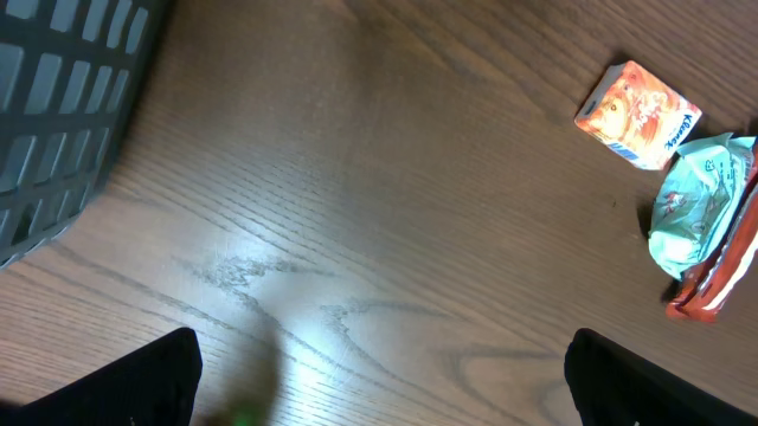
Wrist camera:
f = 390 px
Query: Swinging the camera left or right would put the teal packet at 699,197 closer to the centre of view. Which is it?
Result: Right.
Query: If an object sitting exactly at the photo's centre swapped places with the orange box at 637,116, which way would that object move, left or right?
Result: Right.
